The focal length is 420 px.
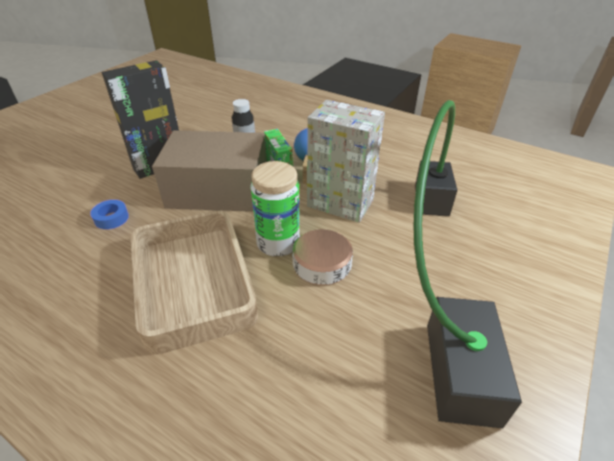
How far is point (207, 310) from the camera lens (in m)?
0.55

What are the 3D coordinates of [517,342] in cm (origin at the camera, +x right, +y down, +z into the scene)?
(25.9, 13.8, 51.8)

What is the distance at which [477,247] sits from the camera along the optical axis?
0.64 m

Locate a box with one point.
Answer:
(209, 170)

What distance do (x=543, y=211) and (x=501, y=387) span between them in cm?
40.8

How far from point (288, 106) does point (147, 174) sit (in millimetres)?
386

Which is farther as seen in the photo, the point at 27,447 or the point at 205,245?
the point at 205,245

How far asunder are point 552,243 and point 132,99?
704 mm

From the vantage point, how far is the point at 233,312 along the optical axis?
0.50 metres

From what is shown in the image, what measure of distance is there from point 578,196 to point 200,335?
67.3cm

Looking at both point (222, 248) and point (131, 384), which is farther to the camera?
point (222, 248)

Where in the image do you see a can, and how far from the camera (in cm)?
[322,256], 57.8 cm

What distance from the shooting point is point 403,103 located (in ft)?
8.19

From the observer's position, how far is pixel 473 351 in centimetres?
43.8

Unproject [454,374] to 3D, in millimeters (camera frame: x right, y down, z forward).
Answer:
(147, 143, 419)

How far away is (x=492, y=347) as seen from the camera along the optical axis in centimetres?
44.2

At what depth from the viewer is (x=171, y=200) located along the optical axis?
2.288ft

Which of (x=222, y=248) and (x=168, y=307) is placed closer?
(x=168, y=307)

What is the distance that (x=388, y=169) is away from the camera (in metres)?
0.80
